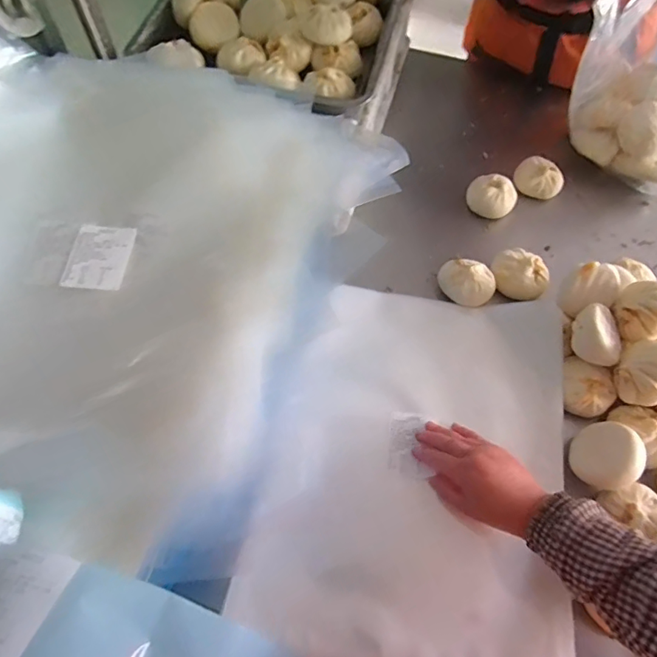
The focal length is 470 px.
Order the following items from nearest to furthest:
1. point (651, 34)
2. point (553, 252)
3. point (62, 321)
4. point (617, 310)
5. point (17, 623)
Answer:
point (17, 623), point (62, 321), point (617, 310), point (553, 252), point (651, 34)

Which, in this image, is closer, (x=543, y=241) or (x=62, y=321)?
(x=62, y=321)

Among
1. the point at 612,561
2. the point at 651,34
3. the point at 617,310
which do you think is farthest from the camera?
the point at 651,34

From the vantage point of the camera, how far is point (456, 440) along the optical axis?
0.529 metres

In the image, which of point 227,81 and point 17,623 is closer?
point 17,623

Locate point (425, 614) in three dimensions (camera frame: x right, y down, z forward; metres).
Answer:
(0.100, 0.296, 0.473)

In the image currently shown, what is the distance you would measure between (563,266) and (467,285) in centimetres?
17.9

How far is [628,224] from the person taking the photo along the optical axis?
30.36 inches

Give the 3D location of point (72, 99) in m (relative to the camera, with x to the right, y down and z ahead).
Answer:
(-0.334, -0.297, 0.636)

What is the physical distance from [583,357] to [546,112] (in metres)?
0.617

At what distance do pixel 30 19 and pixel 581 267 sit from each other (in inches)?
29.95

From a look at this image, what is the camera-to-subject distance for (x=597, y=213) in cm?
79.4

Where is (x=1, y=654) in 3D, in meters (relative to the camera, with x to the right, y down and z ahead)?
(-0.184, 0.184, 0.265)

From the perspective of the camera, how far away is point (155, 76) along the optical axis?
650mm

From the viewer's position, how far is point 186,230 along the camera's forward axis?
530mm

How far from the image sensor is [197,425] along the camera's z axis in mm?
453

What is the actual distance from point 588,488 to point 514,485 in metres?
0.112

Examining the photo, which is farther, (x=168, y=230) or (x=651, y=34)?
(x=651, y=34)

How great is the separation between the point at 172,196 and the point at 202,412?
0.259 metres

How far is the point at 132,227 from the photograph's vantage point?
1.758ft

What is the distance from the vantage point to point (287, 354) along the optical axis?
515 millimetres

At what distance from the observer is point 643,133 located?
0.734m

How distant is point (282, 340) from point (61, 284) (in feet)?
0.767
